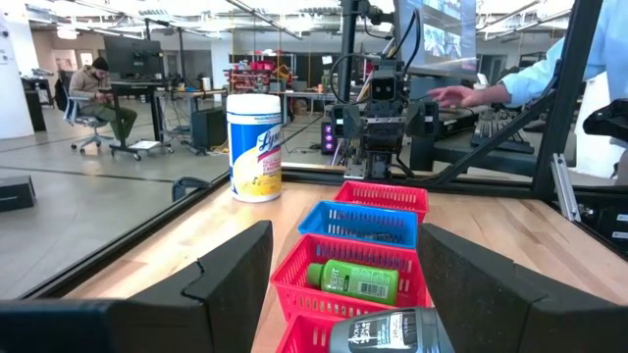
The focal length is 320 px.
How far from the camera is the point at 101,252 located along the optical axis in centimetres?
43.2

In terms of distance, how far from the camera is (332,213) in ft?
1.650

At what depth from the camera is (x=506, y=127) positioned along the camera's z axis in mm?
652

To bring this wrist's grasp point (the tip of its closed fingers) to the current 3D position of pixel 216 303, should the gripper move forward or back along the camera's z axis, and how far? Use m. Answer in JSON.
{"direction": "back", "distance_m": 0.048}

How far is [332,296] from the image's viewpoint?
295 mm

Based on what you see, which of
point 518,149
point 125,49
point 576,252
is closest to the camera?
point 576,252

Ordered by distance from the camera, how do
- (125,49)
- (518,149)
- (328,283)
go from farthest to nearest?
(125,49), (518,149), (328,283)

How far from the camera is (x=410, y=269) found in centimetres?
36.6

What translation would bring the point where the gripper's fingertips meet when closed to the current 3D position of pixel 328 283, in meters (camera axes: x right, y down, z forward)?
(0.002, 0.094, 0.234)

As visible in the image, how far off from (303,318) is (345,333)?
0.170ft

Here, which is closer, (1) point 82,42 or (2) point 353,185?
(2) point 353,185

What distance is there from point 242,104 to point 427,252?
556mm

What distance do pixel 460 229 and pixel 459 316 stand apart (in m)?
0.511

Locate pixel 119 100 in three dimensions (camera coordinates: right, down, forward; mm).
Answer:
(-2139, -856, 3414)

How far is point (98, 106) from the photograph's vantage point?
3.195 metres

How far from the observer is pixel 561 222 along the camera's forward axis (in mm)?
565

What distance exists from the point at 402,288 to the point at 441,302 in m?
0.292

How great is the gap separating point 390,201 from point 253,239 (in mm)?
504

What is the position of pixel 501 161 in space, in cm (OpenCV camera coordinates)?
(42.8, -4.2, 72.8)

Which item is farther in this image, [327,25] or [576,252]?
[327,25]

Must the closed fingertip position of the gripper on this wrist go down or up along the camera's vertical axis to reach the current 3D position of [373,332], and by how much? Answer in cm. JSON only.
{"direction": "down", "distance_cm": 9.2}

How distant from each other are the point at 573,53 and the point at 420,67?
339 mm

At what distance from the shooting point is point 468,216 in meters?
0.592

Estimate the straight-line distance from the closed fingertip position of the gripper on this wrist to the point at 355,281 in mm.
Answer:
247

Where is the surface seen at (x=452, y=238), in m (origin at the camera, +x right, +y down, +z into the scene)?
(0.039, 0.017, 0.090)

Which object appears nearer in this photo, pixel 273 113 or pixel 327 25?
pixel 273 113

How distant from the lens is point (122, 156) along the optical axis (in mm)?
3534
